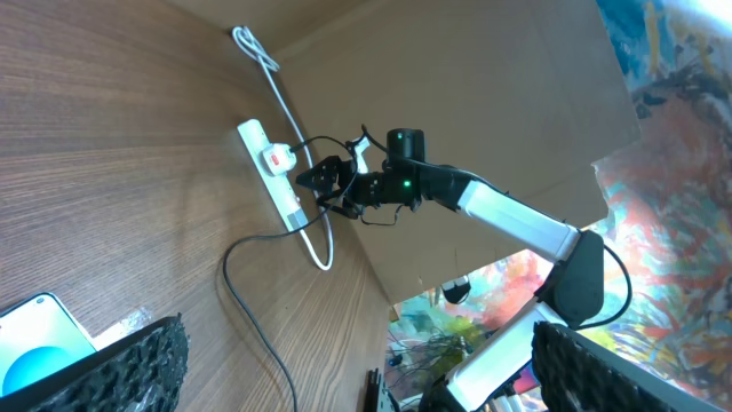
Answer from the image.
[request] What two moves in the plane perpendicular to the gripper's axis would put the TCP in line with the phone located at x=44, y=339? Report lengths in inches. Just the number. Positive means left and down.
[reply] [+7.7, +3.9]
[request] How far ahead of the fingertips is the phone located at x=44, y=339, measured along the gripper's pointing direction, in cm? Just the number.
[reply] 9.4
